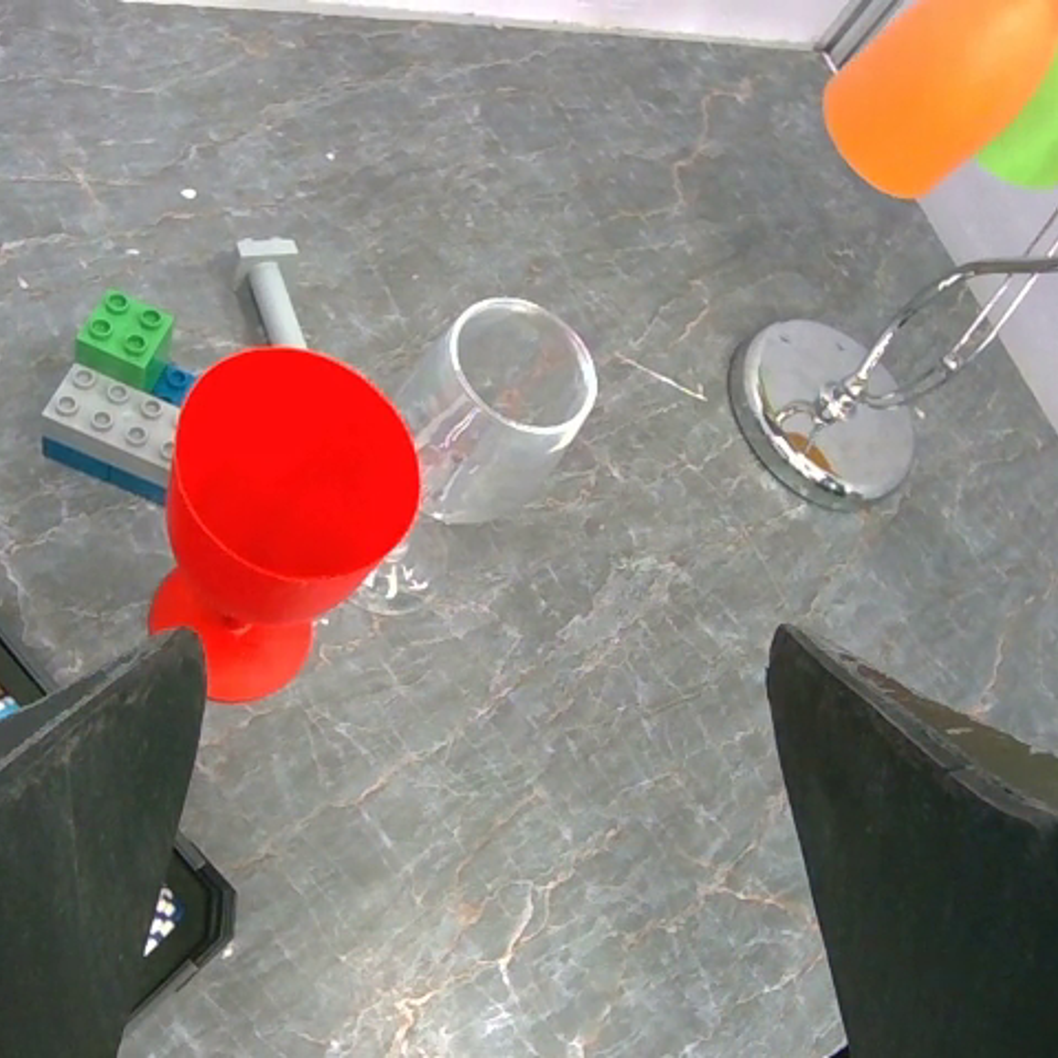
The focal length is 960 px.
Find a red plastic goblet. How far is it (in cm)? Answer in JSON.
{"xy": [292, 497], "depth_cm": 37.2}
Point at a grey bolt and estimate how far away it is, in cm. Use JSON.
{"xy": [258, 252], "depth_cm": 50.3}
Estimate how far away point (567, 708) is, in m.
0.499
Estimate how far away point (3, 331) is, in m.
0.462
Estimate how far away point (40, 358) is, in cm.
46.4
